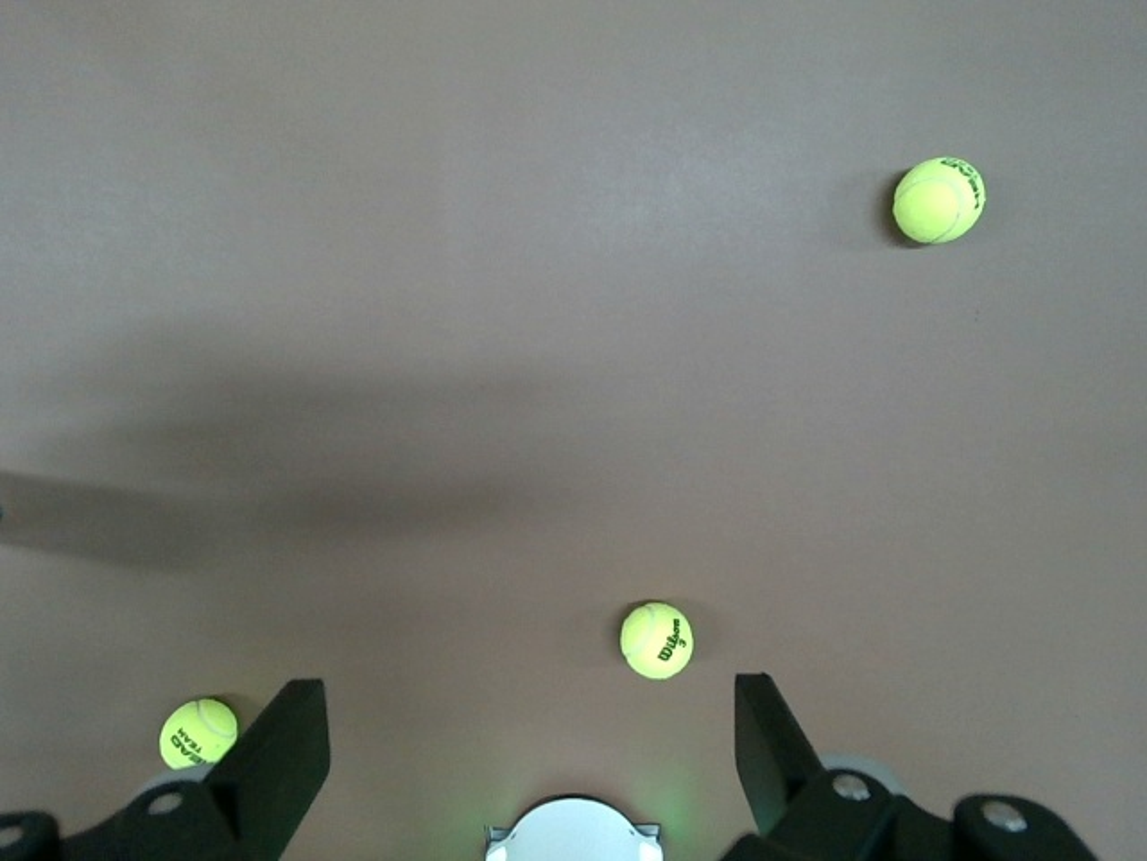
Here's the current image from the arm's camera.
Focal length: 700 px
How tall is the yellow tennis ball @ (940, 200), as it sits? I'd say 52mm.
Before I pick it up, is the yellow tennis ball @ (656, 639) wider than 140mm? No
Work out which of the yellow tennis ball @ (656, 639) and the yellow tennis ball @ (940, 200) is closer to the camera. That's the yellow tennis ball @ (940, 200).
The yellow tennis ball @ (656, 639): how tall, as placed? It stands 58mm high.
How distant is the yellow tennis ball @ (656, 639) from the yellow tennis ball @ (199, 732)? Best guess: 455mm.
